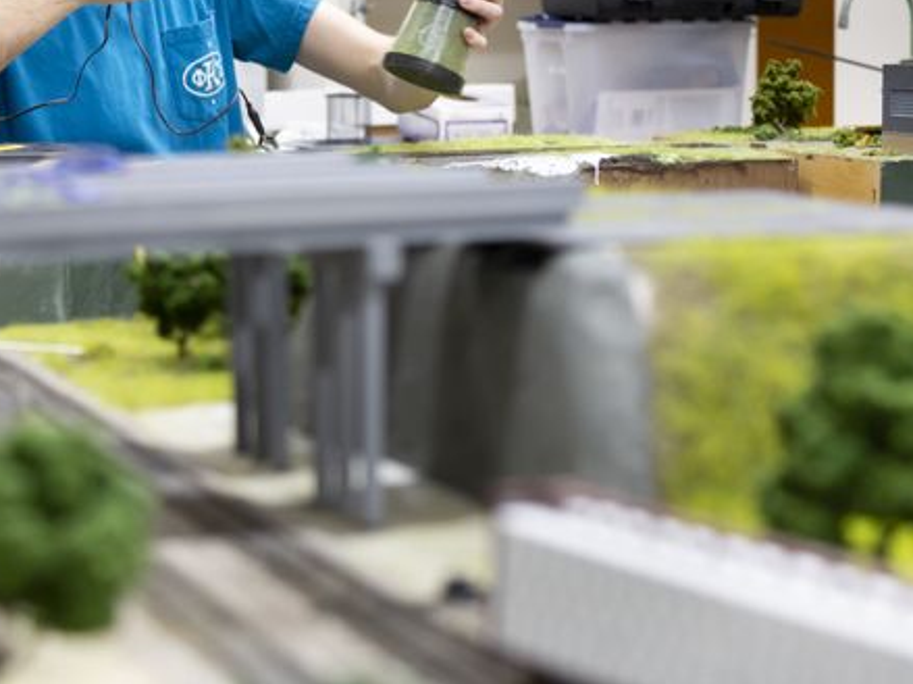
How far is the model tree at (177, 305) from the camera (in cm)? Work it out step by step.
Endpoints: (179, 254), (179, 358)
Physical span ≈ 10.0 cm
Span in the image = 358 - 254 = 104 px
Focal length ≈ 2260 px
Distance = focal length · physical span / span in the image = 2260 · 10.0 / 104 = 217.3 cm
